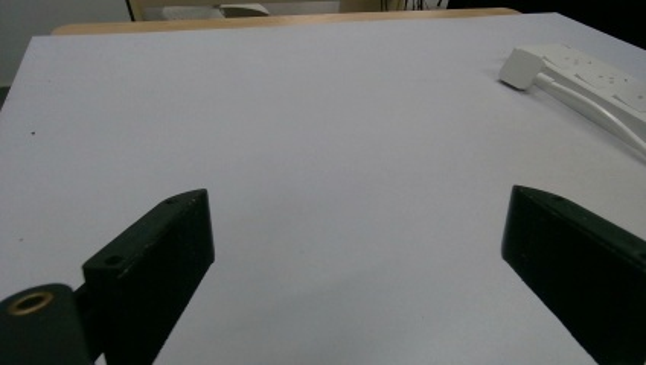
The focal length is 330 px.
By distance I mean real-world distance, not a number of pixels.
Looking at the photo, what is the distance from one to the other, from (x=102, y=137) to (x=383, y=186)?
213 mm

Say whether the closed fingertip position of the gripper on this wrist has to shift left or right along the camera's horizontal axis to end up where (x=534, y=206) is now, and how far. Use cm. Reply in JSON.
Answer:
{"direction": "right", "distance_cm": 4.4}

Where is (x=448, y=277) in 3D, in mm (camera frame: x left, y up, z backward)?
(-72, -55, -189)

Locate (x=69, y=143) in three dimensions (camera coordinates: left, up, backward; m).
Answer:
(0.186, 0.029, -0.240)

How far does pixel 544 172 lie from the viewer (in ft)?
0.878

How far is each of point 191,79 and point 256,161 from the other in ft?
0.453

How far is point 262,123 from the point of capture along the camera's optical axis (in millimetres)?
278

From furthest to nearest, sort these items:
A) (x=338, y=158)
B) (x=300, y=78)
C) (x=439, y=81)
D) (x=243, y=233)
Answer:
1. (x=439, y=81)
2. (x=300, y=78)
3. (x=338, y=158)
4. (x=243, y=233)

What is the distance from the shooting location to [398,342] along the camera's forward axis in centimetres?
16.0

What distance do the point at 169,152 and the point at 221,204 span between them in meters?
0.067

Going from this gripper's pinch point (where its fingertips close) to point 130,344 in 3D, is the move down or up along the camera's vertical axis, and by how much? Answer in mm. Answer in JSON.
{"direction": "down", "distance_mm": 23}

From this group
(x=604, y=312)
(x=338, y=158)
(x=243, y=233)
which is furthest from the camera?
(x=338, y=158)

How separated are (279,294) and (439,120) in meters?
0.221

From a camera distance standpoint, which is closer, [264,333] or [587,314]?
[587,314]

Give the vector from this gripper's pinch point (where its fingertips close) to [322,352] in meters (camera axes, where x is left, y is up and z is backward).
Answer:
(0.010, -0.072, -0.041)

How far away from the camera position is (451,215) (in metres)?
0.224

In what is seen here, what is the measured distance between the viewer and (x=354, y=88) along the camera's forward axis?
1.104 ft

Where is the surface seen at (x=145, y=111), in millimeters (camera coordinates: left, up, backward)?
(149, 60, -276)

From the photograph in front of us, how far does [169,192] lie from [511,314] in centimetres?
21.5

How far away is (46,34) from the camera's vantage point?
107.1cm

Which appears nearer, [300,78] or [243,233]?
[243,233]

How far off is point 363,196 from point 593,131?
26.1 centimetres

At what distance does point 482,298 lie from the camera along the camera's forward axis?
0.182 m

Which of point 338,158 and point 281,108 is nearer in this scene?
point 338,158

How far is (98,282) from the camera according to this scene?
0.059 metres

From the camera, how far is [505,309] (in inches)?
7.02

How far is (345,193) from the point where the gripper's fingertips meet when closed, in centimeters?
11.6
